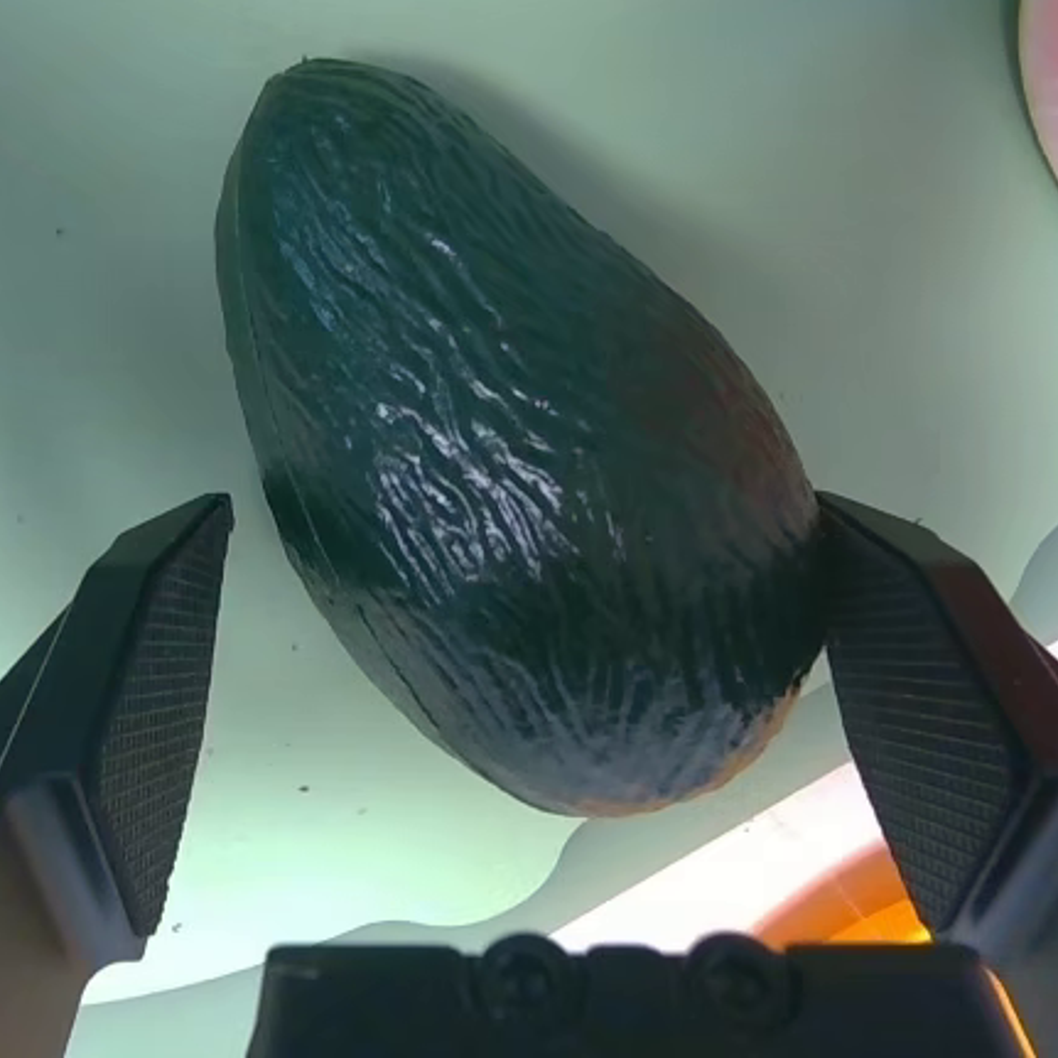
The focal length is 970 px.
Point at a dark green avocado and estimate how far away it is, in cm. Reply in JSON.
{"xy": [509, 519], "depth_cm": 9.7}
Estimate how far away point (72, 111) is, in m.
0.109
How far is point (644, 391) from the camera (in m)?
0.098
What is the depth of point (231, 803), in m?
0.150
